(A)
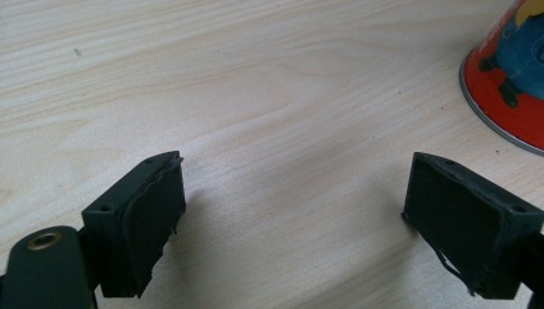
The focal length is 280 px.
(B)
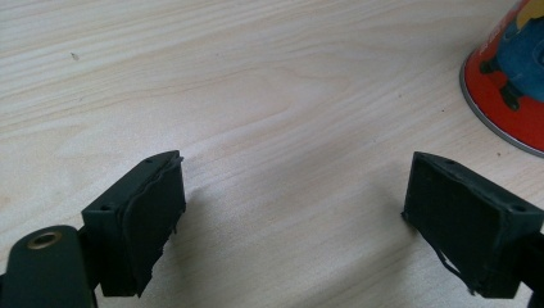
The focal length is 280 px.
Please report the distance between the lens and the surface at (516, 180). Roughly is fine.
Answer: 11 centimetres.
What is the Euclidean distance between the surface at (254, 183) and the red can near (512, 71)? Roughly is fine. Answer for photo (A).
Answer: 11 centimetres.
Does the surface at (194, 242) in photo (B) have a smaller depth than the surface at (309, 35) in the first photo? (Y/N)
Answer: Y.
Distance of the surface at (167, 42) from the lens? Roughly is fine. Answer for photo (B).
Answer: 14 centimetres.
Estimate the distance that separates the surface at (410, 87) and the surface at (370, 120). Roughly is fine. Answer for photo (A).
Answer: 3 centimetres.
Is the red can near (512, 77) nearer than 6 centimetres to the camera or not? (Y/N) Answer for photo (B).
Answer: N.
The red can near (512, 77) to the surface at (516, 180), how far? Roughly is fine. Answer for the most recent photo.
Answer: 4 centimetres.
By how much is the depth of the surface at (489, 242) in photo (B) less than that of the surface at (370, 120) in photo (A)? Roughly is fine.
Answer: 6 centimetres.
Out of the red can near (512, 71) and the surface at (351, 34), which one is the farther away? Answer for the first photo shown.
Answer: The surface at (351, 34).
